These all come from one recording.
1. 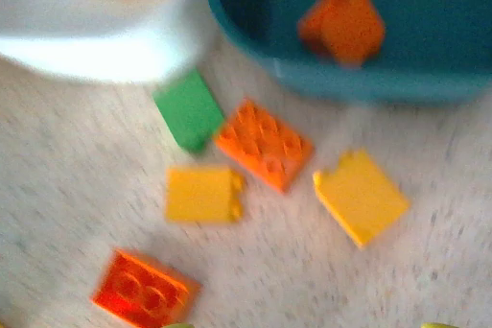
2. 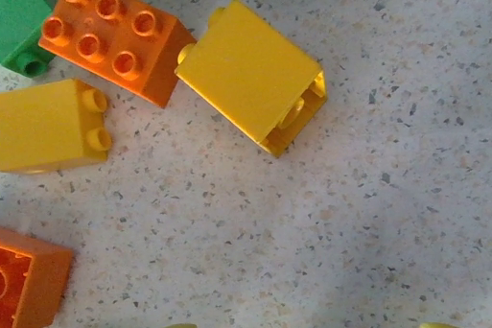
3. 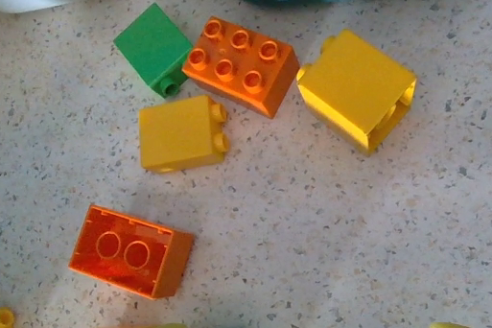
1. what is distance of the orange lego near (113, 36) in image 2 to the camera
Around 0.138 m.
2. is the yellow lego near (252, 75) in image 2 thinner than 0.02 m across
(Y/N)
N
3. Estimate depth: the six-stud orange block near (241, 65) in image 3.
I'd estimate 0.178 m.
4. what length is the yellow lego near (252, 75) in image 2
Roughly 0.047 m.
